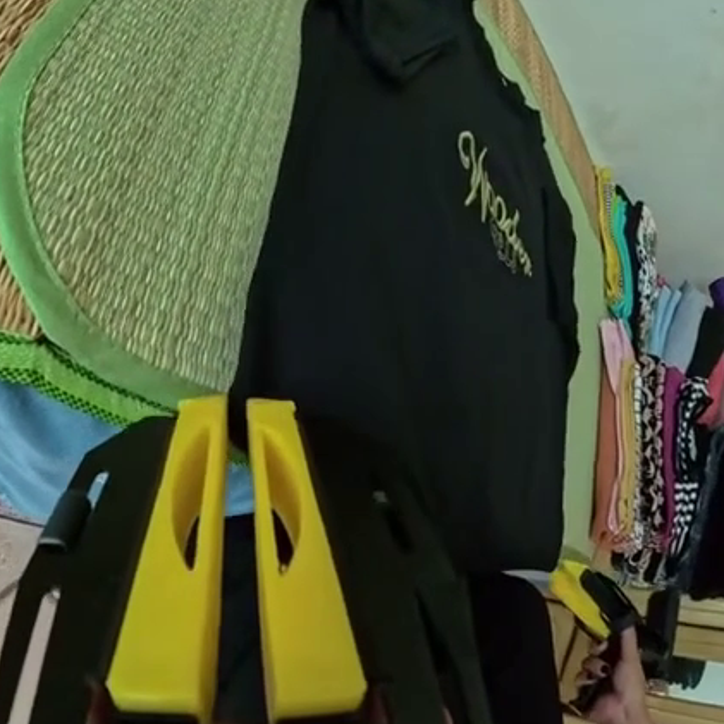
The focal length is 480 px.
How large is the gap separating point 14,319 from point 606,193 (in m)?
1.47

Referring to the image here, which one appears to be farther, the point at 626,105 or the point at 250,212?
the point at 626,105

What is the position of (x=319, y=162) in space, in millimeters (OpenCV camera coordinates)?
(-22, -119, 279)

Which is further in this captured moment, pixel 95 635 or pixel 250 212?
pixel 250 212

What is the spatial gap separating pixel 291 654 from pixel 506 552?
19.22 inches

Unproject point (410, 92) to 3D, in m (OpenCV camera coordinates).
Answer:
(0.049, -0.225, 0.381)

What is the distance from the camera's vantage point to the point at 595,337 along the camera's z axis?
1013 mm

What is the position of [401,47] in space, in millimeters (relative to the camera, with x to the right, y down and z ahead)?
(46, -264, 371)

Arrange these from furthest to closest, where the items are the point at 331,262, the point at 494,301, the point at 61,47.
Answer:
the point at 494,301
the point at 331,262
the point at 61,47

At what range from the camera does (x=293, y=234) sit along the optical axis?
0.825 ft

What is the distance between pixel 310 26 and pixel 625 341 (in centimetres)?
99.4

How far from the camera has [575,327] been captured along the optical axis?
2.361 feet

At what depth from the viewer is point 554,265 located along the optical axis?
65.8 centimetres

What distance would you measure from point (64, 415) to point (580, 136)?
1394 mm

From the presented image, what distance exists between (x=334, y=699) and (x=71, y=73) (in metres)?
0.23

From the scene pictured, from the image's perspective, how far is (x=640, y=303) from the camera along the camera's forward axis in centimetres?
115.3

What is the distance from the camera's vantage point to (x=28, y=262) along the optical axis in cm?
13.6

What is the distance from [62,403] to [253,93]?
0.20 meters

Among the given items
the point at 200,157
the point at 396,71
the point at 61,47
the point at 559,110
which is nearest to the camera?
the point at 61,47

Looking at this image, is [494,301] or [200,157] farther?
[494,301]

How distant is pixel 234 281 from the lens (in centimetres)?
21.6

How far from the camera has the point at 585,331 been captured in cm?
92.3

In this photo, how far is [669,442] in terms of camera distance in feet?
2.93
